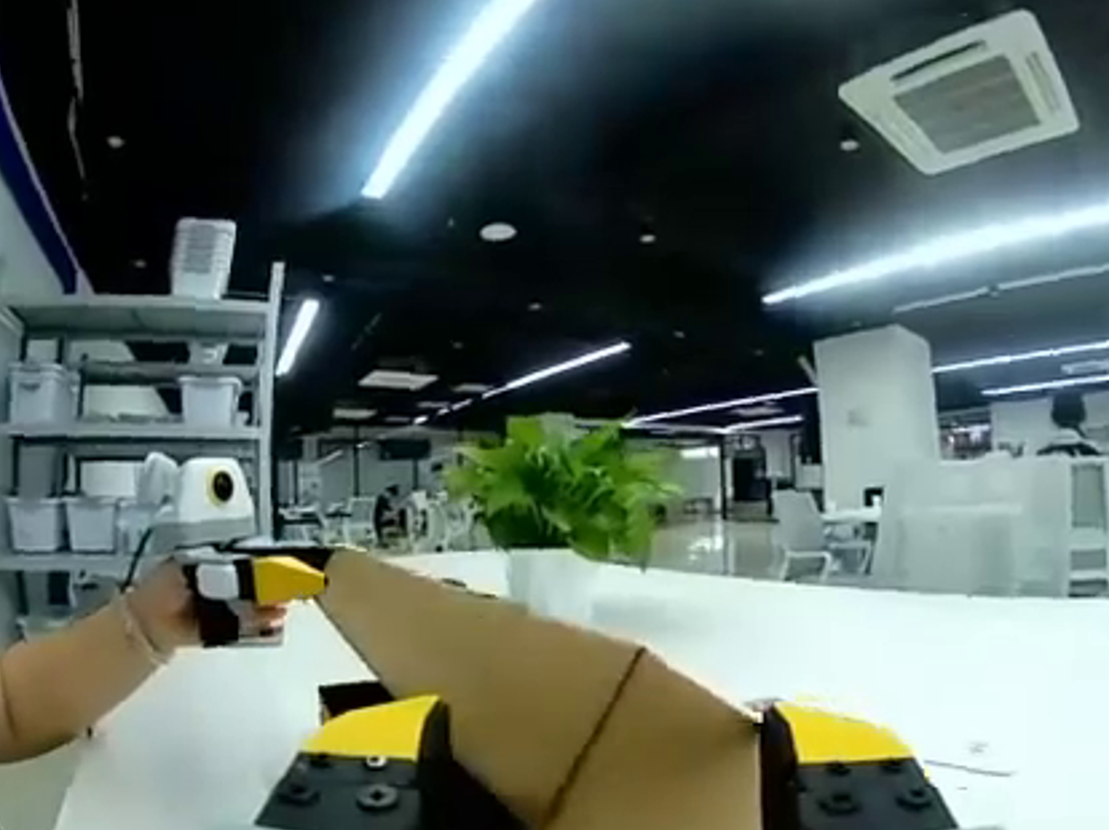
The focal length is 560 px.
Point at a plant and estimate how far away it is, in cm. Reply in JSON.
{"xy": [547, 485], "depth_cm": 83.8}
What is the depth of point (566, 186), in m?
2.880
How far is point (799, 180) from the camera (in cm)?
268.6
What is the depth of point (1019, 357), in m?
4.616
